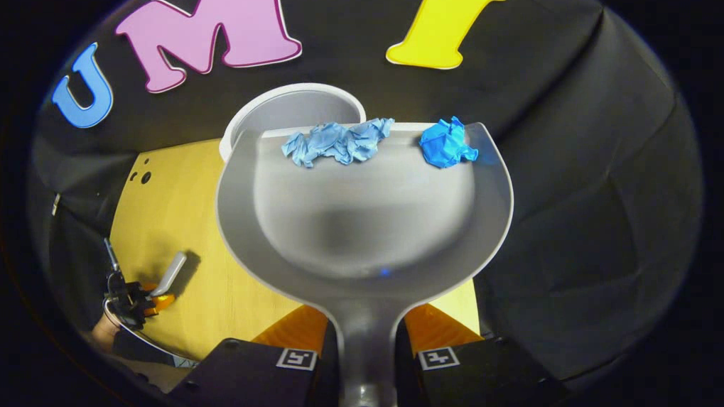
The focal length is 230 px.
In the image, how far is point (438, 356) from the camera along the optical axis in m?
0.064

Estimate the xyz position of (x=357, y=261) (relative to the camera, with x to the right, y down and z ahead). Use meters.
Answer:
(-0.003, 0.048, 0.160)

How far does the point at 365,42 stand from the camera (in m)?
0.209

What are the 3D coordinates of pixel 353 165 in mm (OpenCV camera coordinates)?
(-7, -35, 183)

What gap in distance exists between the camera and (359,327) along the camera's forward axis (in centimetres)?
10.0

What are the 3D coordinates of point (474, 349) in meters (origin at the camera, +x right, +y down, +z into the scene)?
(0.044, 0.066, 0.063)

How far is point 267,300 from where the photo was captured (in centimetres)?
36.4

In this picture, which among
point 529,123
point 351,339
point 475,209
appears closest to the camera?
point 351,339

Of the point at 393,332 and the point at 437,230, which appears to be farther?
the point at 437,230

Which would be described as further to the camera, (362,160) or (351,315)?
(362,160)

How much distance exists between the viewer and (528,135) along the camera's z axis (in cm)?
34.3

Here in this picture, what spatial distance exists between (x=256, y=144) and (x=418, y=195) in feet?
0.497

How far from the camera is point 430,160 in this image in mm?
177

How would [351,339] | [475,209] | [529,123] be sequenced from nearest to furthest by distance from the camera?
[351,339]
[475,209]
[529,123]

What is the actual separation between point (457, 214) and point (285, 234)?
135 millimetres

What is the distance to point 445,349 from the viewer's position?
68 millimetres

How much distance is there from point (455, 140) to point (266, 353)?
0.198 meters

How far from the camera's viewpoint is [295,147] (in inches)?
7.06

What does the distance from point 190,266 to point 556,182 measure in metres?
0.785

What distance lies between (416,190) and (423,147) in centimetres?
4.2

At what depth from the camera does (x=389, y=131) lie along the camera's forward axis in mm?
182

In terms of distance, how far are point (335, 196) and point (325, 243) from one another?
43mm

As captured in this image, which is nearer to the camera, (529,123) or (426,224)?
(426,224)
